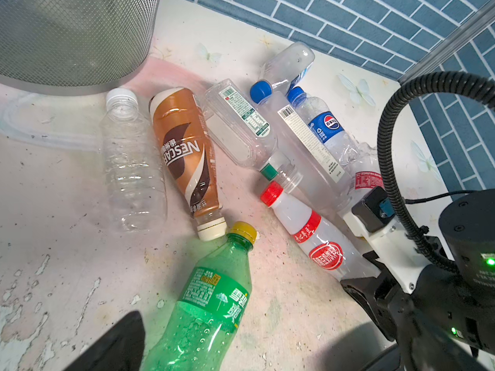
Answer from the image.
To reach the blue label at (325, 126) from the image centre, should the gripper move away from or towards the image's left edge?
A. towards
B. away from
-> B
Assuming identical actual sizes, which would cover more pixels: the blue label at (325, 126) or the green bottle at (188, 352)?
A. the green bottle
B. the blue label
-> A
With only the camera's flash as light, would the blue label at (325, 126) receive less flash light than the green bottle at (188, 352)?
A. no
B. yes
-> B
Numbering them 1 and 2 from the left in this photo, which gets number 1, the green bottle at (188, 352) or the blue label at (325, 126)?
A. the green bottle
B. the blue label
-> A
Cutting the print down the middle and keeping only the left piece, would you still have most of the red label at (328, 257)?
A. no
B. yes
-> A
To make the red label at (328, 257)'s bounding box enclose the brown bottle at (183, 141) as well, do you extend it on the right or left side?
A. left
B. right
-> A
